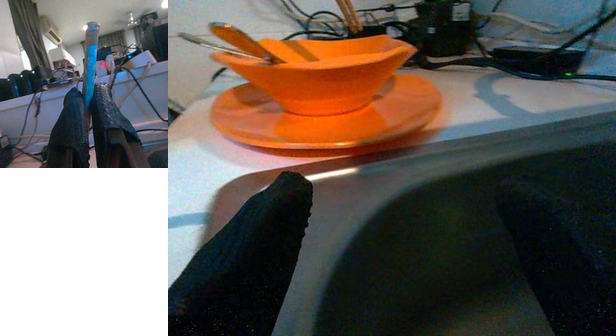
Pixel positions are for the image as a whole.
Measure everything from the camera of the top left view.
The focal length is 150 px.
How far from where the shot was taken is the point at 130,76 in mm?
486

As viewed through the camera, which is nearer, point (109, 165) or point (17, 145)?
point (109, 165)

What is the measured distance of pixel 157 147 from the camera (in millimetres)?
439

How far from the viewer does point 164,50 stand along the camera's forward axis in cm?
59.0

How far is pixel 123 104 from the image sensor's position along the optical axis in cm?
51.3

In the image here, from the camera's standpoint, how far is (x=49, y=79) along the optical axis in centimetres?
64.1

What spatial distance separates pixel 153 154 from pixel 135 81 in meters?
0.217

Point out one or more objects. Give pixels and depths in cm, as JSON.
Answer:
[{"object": "blue-handled utensil", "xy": [90, 62], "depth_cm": 8.3}]

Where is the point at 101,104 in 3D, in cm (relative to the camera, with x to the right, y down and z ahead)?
(0.9, 1.1, 7.7)

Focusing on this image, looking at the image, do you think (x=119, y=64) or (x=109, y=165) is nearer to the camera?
(x=109, y=165)

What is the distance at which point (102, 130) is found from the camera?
0.206 feet

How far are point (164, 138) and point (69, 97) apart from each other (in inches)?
19.15

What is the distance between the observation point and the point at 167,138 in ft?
1.527

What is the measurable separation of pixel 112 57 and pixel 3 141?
19.67 inches

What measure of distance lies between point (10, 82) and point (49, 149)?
2.122 ft

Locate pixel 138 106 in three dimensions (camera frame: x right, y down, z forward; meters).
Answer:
(0.185, 0.074, 0.509)

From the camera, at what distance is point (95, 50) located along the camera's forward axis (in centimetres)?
8.4

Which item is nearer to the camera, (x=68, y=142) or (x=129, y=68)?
(x=68, y=142)
